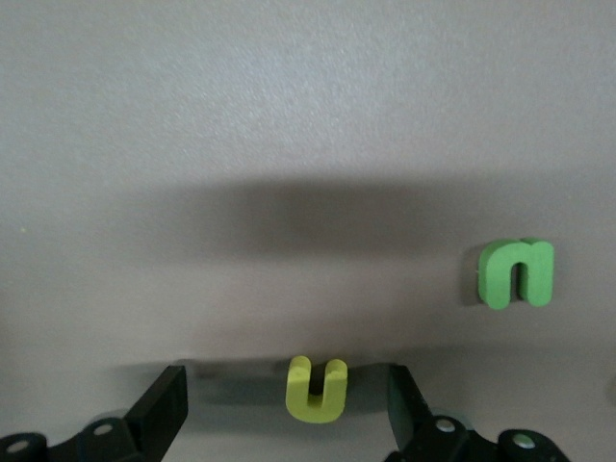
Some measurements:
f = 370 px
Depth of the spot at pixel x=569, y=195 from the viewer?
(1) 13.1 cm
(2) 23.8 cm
1
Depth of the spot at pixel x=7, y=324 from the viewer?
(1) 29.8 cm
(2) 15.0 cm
2
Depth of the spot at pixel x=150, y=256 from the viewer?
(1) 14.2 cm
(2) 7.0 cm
1
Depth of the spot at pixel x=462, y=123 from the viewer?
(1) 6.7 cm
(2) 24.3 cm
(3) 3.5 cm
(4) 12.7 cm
4
